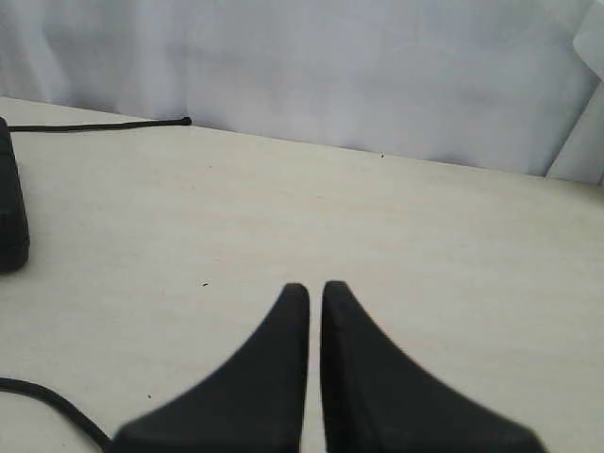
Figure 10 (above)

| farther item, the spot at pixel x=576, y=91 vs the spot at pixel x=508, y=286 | the spot at pixel x=576, y=91 |
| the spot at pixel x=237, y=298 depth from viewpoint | 16.2 in |
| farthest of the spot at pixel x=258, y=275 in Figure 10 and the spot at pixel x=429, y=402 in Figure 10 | the spot at pixel x=258, y=275 in Figure 10 |
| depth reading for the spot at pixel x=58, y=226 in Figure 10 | 18.1 in |
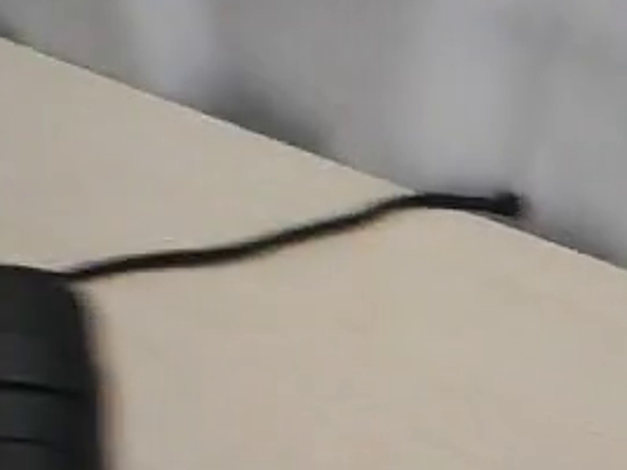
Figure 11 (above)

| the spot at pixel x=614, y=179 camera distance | 22.3 in |
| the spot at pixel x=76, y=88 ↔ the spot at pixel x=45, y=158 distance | 2.8 in |
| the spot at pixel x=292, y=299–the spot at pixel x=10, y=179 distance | 6.4 in |
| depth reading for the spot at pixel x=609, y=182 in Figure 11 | 22.3 in |
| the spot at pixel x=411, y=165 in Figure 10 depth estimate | 27.8 in |
